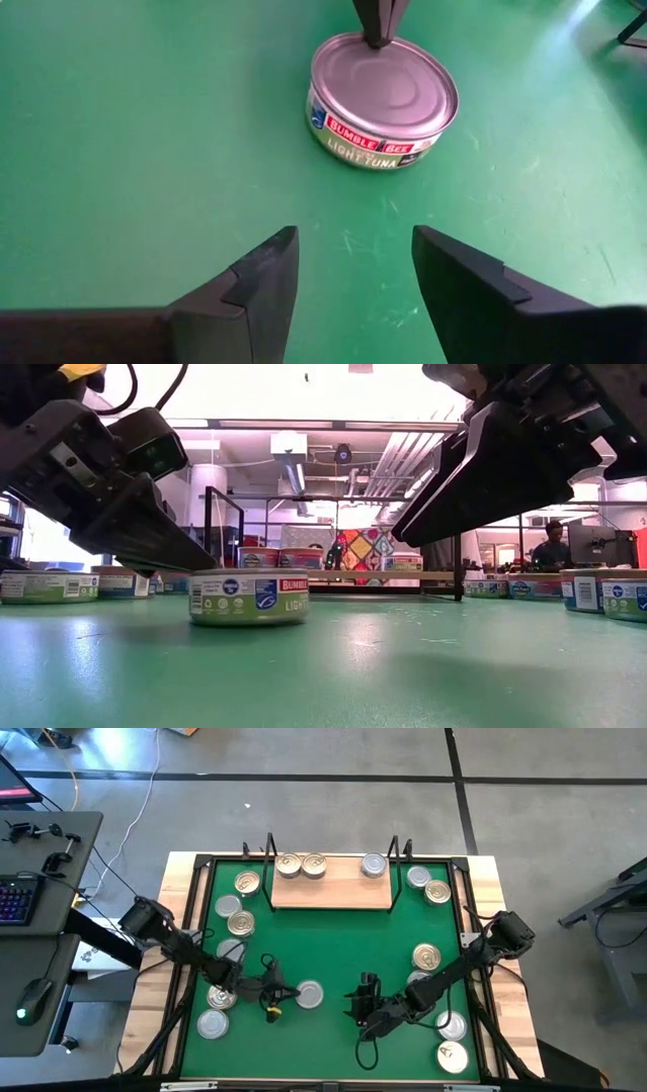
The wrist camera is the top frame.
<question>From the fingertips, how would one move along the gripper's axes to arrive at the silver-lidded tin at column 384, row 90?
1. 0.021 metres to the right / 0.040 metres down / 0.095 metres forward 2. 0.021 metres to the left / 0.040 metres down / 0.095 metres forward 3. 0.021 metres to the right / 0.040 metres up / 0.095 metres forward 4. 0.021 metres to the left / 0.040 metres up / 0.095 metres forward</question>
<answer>3</answer>
